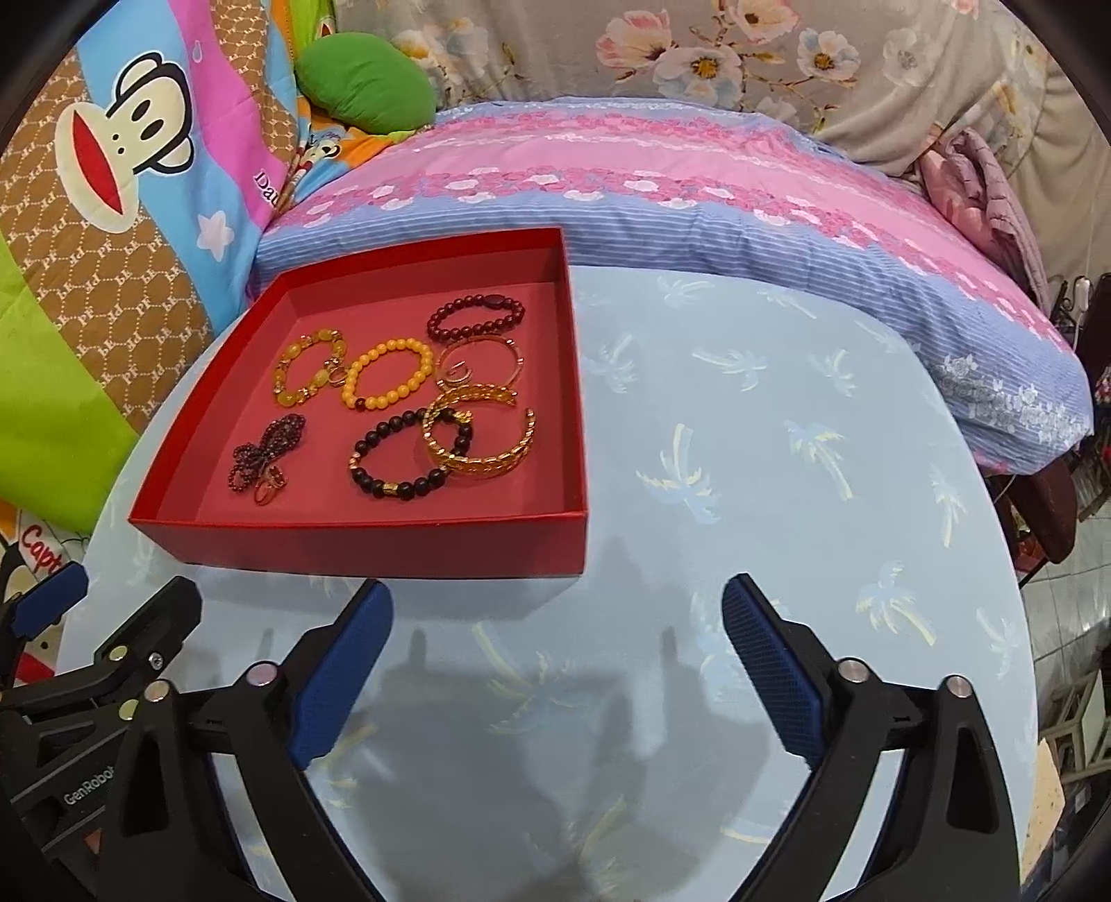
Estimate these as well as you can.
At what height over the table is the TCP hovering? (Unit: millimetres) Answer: 45
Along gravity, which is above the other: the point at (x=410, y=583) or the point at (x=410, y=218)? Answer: point at (x=410, y=218)
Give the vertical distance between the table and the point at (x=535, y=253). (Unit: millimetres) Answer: 26
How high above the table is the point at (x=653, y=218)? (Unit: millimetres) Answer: 27
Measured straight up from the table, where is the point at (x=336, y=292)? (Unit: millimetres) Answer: 17
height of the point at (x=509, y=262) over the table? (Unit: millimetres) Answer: 20
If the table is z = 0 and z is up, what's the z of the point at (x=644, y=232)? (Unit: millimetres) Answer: 16
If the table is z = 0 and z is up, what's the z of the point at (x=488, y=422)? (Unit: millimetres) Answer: 0
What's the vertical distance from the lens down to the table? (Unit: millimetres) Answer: 171
